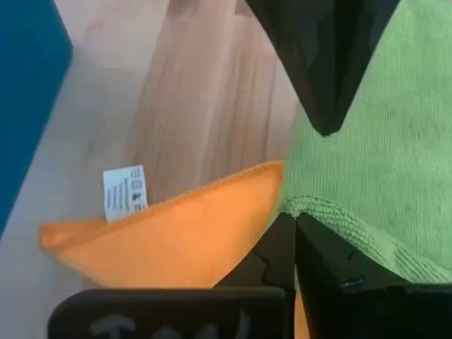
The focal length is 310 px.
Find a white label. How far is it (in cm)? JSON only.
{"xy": [126, 192], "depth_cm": 15.6}
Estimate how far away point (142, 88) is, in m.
0.178
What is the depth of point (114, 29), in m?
0.190
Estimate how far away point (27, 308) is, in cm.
13.5
